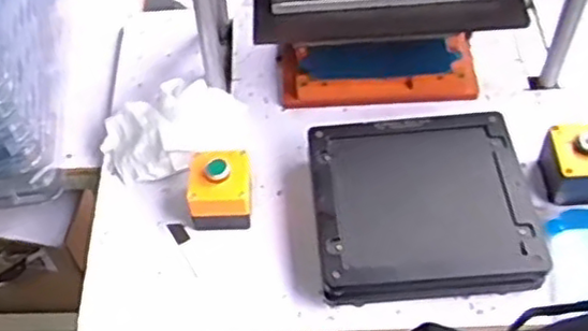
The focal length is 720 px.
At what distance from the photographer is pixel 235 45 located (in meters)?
1.068

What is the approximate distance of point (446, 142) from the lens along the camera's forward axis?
873 mm

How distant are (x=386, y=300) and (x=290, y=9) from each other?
0.366 m

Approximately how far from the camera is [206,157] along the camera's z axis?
0.840 m

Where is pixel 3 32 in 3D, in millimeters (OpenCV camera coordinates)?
(-342, -156, 842)

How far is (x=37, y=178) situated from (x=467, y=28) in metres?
0.570

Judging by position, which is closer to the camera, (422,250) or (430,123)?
(422,250)

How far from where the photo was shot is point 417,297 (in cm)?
77.7

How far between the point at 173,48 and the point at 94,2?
0.174 meters

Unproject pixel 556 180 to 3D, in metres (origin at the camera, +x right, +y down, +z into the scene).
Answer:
(0.305, 0.019, 0.869)

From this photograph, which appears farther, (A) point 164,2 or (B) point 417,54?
(A) point 164,2

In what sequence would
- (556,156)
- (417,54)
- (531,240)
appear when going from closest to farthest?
(531,240) → (556,156) → (417,54)

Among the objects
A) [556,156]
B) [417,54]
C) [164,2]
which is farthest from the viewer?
[164,2]

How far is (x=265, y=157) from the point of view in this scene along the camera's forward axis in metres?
0.941

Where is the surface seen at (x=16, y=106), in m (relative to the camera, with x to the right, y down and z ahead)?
(-0.337, -0.071, 0.862)

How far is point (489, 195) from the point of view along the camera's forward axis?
2.726 feet

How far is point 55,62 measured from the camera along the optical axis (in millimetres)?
1015

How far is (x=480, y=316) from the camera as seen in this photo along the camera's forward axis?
0.799 metres

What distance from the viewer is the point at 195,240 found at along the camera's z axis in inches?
33.72

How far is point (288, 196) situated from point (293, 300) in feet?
0.507

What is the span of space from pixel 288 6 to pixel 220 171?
0.219 metres

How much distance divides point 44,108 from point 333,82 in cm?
38.3

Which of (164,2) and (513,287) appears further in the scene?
(164,2)
